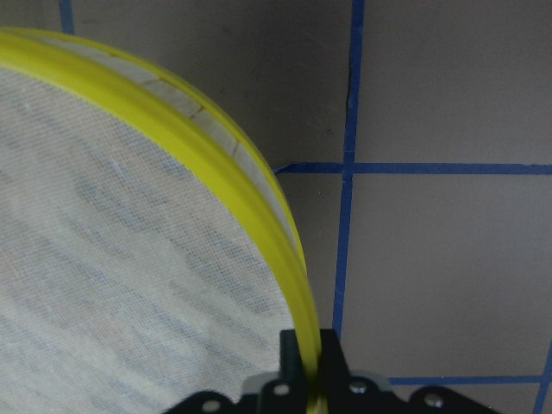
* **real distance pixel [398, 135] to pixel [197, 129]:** 0.281 m.
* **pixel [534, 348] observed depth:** 0.430 m.
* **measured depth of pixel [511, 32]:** 0.333 m.
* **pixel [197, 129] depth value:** 0.110 m.
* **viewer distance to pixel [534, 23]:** 0.332 m.
